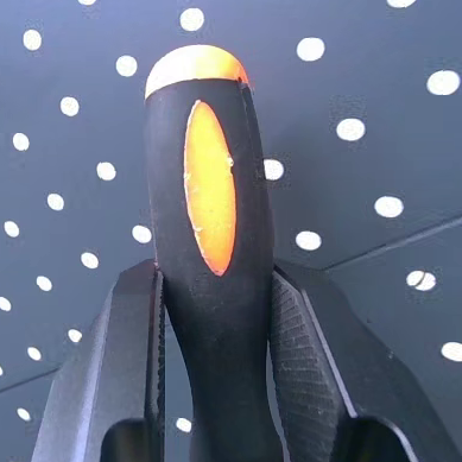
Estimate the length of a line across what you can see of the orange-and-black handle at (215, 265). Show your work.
True span ≈ 2.0 cm
Edges: (162, 271), (272, 259)
Span in pixels = √((272 - 162)² + (271 - 259)²) = 111 px
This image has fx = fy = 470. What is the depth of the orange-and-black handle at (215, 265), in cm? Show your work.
Depth = focal length · true span / span in pixels = 470 · 2.0 / 111 = 8.5 cm
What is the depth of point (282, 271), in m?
0.085
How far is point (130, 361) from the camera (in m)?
0.066
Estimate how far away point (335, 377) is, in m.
0.063
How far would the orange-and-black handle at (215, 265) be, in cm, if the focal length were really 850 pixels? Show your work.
Depth = focal length · true span / span in pixels = 850 · 2.0 / 111 = 15.3 cm
